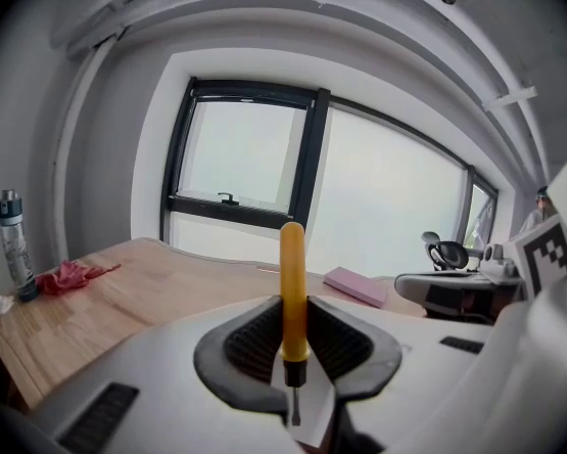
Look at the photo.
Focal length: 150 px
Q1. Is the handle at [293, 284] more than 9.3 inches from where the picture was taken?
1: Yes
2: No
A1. 2

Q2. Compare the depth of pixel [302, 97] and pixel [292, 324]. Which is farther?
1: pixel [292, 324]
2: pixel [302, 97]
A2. 2

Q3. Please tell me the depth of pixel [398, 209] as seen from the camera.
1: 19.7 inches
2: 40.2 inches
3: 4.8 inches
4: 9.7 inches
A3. 2

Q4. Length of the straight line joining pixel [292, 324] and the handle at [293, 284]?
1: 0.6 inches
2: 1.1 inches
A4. 2

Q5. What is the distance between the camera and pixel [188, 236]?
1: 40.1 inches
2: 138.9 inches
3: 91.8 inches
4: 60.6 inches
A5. 1

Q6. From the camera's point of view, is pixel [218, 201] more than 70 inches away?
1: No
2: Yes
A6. 1

